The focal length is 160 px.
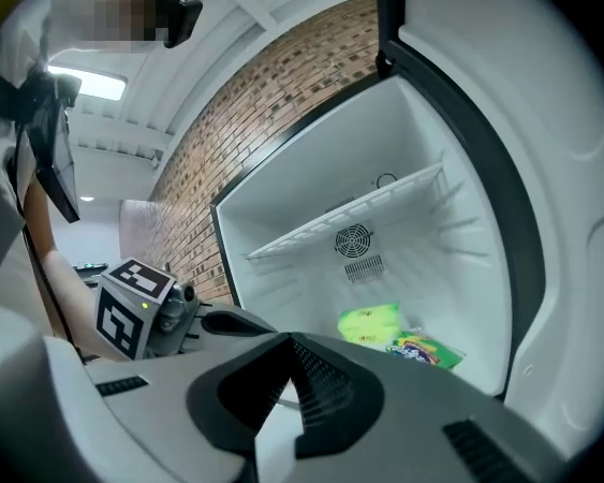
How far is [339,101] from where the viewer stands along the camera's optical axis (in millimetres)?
174

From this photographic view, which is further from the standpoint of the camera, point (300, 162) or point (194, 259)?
point (194, 259)

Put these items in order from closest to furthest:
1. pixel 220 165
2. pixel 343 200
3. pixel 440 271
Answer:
pixel 440 271
pixel 343 200
pixel 220 165

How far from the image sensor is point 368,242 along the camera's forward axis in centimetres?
35.4

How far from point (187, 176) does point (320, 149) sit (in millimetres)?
1251

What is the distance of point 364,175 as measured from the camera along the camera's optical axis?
344 millimetres

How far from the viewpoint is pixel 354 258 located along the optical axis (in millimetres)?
374

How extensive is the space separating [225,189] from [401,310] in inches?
17.94

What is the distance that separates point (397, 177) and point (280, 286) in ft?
1.19

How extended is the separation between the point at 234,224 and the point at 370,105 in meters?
0.32

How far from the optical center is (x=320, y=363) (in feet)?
0.23

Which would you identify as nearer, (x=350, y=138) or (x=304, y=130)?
(x=304, y=130)

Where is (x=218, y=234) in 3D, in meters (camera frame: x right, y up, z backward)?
(-0.171, 0.015, -0.306)

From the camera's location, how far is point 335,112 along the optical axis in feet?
0.59

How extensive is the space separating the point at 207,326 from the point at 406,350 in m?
0.28

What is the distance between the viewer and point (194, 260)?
3.198ft

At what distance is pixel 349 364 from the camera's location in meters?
0.06

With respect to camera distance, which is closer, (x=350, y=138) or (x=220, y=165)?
(x=350, y=138)

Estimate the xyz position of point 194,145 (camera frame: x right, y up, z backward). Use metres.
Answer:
(-0.804, 0.748, -0.988)

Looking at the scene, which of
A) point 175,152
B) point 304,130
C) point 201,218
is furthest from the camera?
point 175,152

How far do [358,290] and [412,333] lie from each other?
157mm

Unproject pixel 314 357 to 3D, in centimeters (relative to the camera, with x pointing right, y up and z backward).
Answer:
(0.8, -6.1, -7.4)

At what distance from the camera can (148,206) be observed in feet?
5.18
